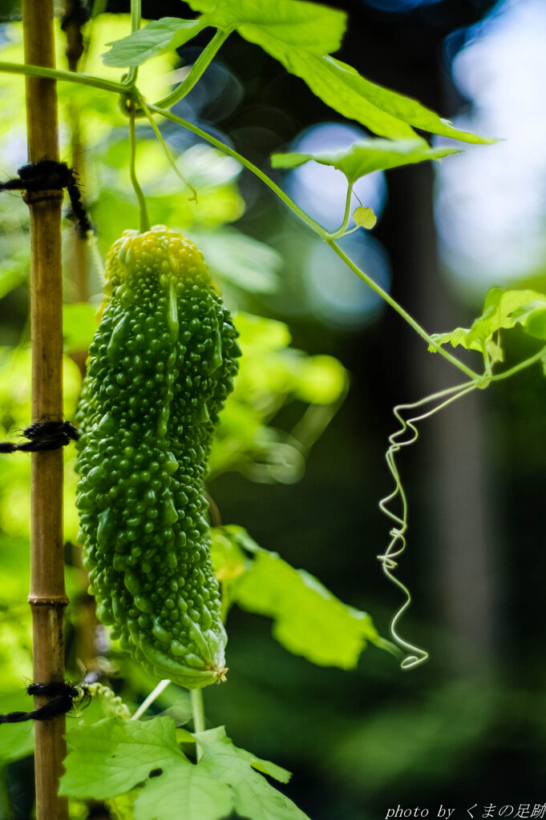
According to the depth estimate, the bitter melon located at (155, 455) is 382 millimetres from the camera.
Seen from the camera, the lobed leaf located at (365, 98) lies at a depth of 392 millimetres.
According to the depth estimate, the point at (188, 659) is 374 millimetres from the camera.
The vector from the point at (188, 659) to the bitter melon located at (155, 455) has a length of 81 millimetres.
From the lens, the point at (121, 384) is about 385 millimetres away.
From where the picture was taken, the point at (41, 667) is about 386 millimetres away.
